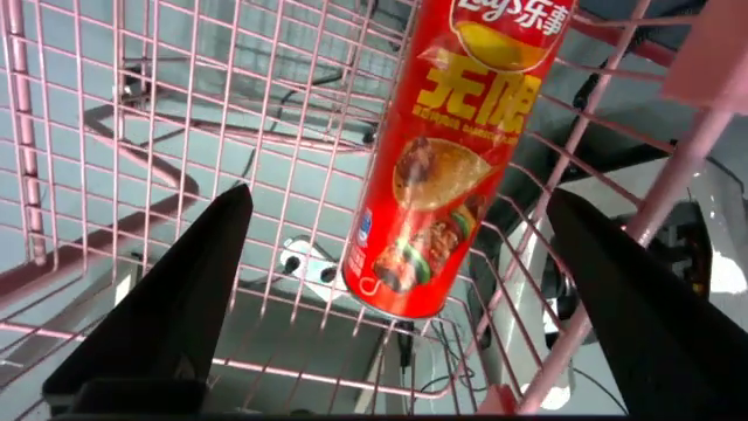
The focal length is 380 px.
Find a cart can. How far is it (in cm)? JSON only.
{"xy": [450, 176], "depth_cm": 18.3}
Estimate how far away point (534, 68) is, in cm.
16.5
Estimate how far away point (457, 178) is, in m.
0.184
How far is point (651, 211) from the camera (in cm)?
13.5
